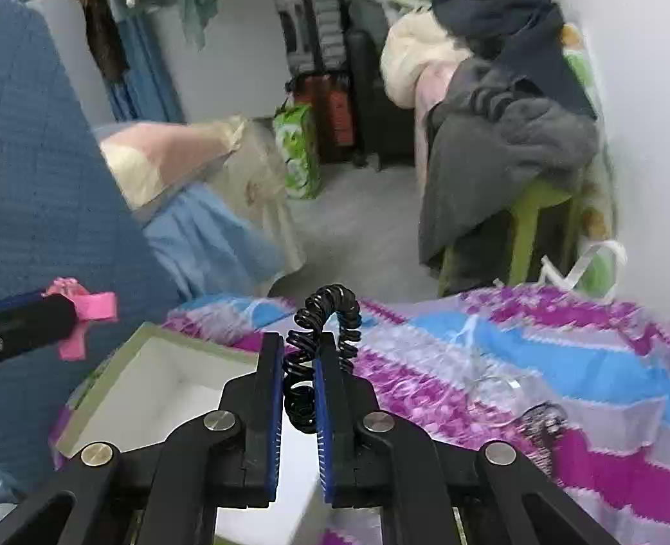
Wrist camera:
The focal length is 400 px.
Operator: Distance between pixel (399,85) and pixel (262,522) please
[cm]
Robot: Approximately 121.0 cm.
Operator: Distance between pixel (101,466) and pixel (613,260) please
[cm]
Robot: Approximately 96.5 cm.
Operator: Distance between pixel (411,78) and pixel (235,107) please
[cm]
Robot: Approximately 150.6 cm.
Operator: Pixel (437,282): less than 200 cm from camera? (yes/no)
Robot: yes
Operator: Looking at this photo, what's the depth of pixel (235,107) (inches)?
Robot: The depth is 88.4 in.
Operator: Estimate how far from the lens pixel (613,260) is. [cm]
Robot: Pixel (613,260) sits about 73.9 cm away.
